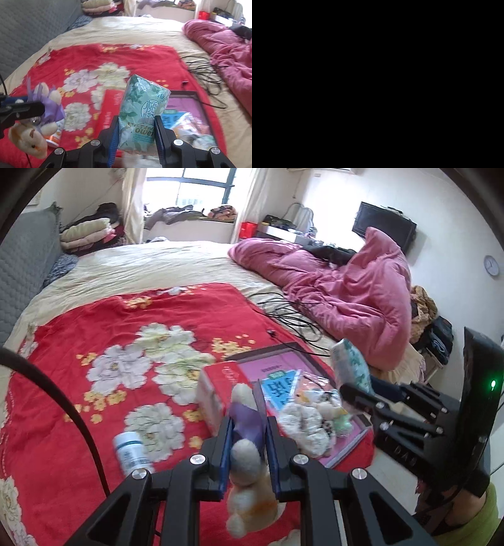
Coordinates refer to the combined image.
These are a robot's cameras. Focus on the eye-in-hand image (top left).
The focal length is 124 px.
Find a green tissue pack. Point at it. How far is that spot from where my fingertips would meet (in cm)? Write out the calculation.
Where the fingertips would meet: pixel (139, 121), depth ~ 12.9 cm
Green tissue pack: pixel (142, 113), depth ~ 10.8 cm
Ahead = object depth - fingertip depth = 10.8 - 12.9 = -2.1 cm
Right of the fingertips ~ 0.3 cm
Down from the fingertips ~ -1.3 cm
Distance = sqrt(ahead**2 + right**2 + down**2) = sqrt((-2.1)**2 + 0.3**2 + (-1.3)**2) = 2.5 cm
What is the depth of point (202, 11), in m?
2.31
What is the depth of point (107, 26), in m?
1.19
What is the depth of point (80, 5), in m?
1.44
